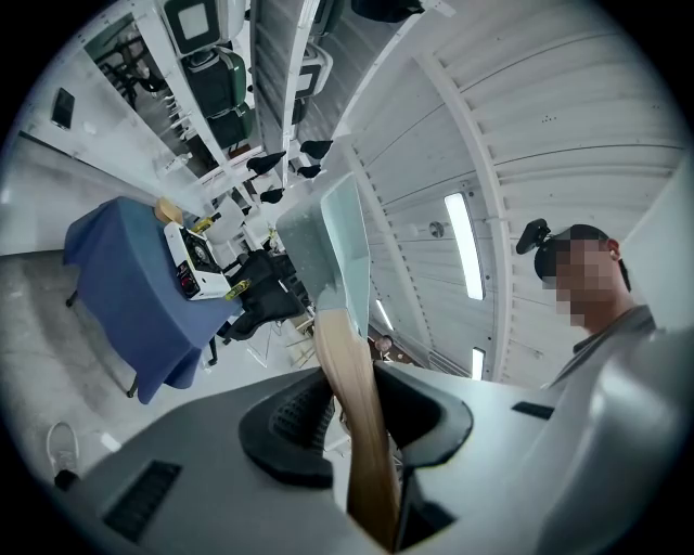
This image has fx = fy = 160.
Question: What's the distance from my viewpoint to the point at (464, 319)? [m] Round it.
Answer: 2.4

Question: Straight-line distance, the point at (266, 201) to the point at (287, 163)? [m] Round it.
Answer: 0.6

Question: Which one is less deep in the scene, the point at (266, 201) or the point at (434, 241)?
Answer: point at (266, 201)

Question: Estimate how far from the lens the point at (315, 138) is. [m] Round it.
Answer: 1.3

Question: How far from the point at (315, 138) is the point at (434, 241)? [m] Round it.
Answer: 2.0

